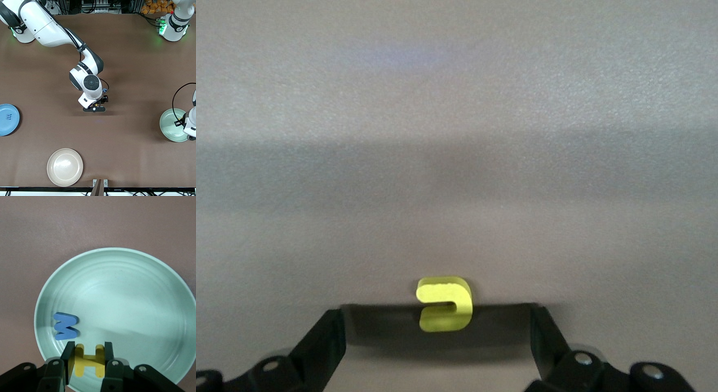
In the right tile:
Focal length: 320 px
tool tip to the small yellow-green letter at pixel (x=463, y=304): 0.032 m.
